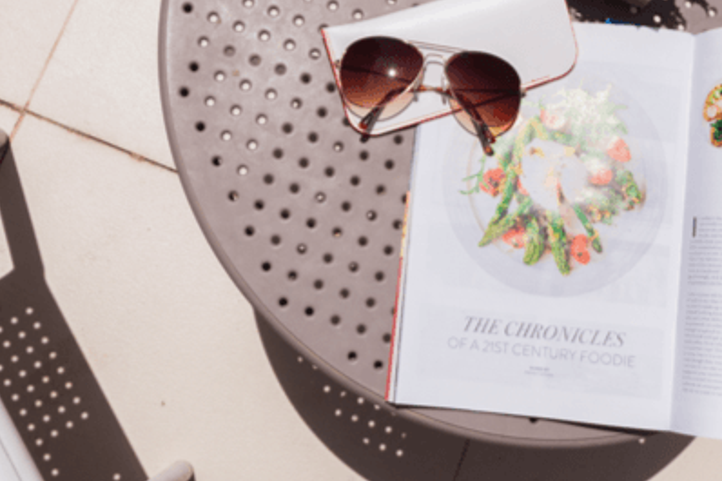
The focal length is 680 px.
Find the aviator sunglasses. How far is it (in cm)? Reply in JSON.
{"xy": [403, 77], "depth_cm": 48.2}
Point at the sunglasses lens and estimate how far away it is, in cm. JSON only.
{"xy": [485, 91], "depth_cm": 47.9}
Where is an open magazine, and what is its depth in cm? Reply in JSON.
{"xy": [597, 242], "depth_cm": 48.3}
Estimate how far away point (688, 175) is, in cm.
48.5
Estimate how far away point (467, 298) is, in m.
0.478
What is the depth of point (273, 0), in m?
0.499
